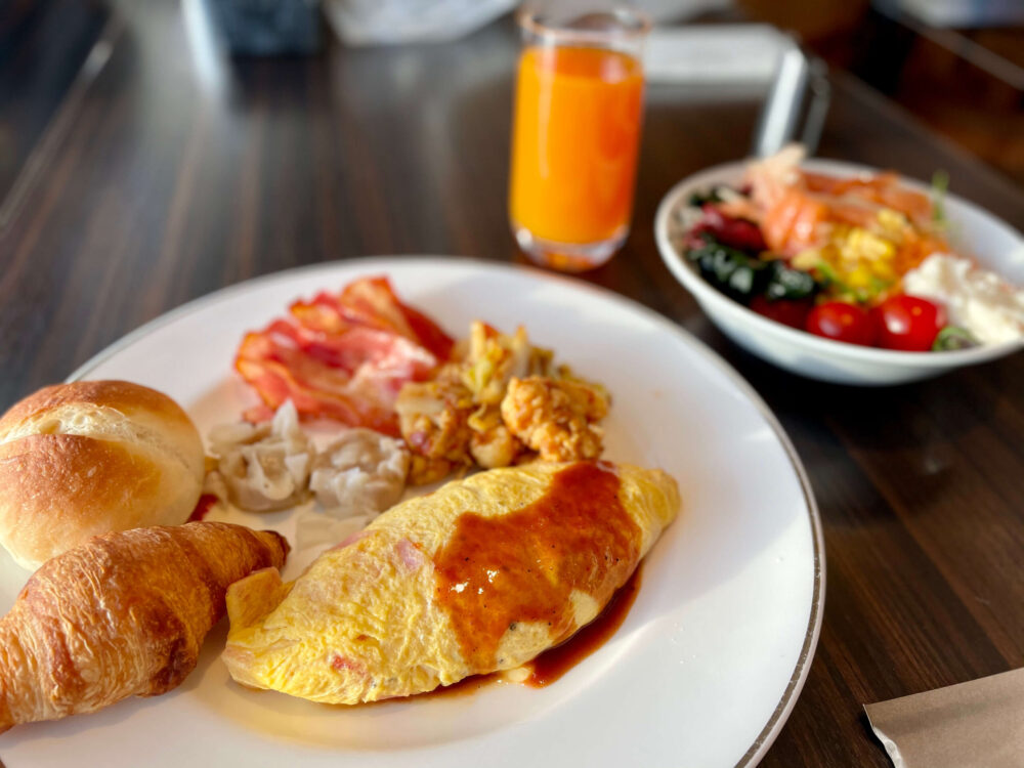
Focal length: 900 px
> how far is the omelette at [451, 582] from the cherry tomato at [843, 323] in real life
188 millimetres
> How far from the camera would you say the omelette is?
270 millimetres
> What's the z-distance of the cherry tomato at [843, 323] from the camera?
351 millimetres
